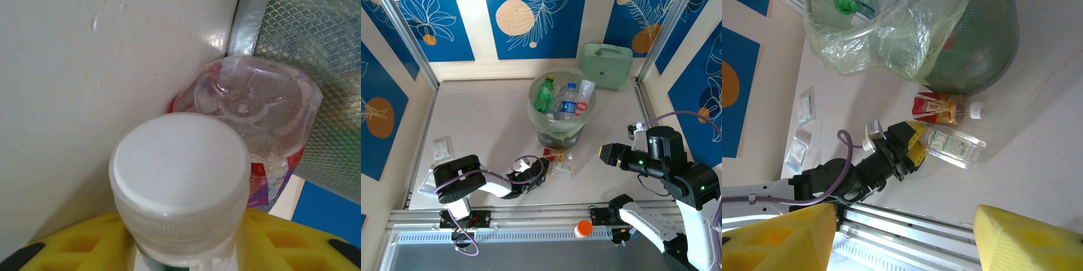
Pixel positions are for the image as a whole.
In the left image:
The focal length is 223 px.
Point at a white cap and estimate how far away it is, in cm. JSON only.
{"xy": [179, 169], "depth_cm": 5.9}
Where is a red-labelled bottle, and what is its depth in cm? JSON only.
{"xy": [248, 108], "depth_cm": 9.1}
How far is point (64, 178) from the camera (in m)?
0.07
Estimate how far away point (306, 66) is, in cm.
11.5
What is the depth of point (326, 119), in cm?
12.0
